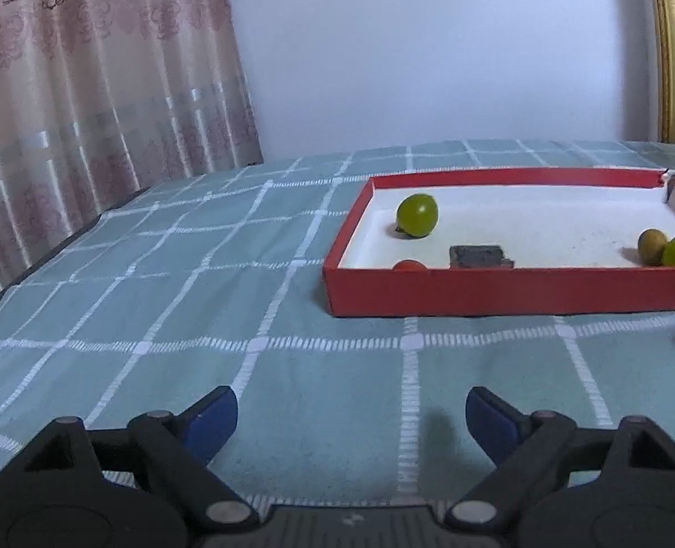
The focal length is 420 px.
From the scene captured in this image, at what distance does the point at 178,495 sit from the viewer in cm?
6.3

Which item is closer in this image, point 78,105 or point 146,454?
point 146,454

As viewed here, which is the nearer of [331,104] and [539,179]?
[539,179]

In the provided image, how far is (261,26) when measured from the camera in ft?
3.648

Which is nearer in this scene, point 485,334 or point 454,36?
point 485,334

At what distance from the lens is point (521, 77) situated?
3.019 ft

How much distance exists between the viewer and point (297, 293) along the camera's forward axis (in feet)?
0.934

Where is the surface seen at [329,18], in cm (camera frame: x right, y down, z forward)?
(-3.0, -72.5, 103.3)

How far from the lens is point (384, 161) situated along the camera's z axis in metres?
0.556

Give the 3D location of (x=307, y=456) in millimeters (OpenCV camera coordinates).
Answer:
(-13, 76, 165)

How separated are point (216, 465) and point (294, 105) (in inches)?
47.61

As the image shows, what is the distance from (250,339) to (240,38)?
4.043 ft

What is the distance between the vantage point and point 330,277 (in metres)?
0.239

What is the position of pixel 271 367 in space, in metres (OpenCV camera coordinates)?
(-0.036, 0.050, 0.221)

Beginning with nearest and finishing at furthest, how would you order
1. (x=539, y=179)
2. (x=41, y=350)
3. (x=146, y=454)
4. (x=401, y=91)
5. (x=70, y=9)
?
(x=146, y=454) < (x=41, y=350) < (x=539, y=179) < (x=70, y=9) < (x=401, y=91)

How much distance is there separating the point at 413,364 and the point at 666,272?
154 mm

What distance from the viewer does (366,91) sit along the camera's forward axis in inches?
43.53

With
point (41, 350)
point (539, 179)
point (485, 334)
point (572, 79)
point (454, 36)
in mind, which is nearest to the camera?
point (485, 334)

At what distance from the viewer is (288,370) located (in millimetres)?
216

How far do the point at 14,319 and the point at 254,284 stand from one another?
0.884 ft

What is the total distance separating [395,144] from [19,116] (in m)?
0.976

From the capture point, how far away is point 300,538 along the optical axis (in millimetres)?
54

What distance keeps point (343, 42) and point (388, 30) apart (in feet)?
0.451
